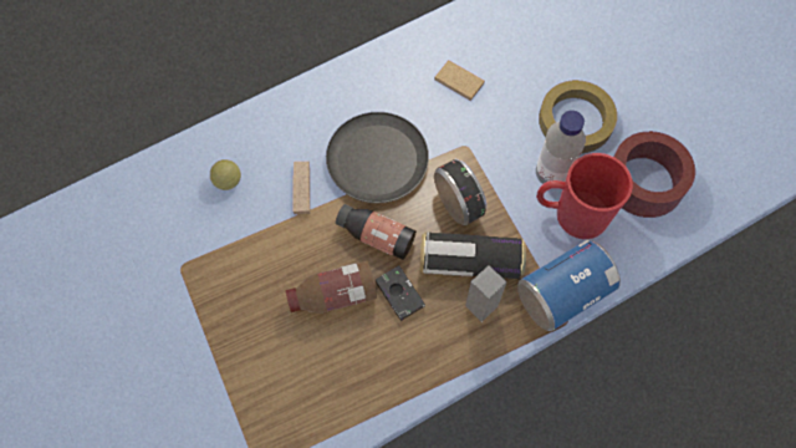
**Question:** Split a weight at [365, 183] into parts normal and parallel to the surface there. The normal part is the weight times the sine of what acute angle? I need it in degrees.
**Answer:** About 90 deg.

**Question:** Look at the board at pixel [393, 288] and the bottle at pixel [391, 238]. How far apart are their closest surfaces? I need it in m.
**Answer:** About 0.008 m.

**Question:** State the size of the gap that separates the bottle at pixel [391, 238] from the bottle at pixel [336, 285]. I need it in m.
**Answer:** About 0.025 m.

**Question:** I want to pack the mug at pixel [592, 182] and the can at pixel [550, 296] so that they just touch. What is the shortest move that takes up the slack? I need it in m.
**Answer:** About 0.019 m.

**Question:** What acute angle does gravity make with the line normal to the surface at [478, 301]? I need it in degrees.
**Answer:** About 90 deg.

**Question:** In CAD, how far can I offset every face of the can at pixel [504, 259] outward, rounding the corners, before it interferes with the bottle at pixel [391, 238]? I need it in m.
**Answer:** About 0.010 m.

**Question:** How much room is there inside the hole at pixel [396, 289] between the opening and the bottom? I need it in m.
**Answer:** About 0.010 m.

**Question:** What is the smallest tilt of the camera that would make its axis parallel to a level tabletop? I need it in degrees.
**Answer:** About 66 deg.

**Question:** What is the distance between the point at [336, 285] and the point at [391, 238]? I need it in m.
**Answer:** About 0.096 m.

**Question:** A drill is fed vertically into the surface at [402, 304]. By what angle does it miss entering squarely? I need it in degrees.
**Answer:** About 1 deg.

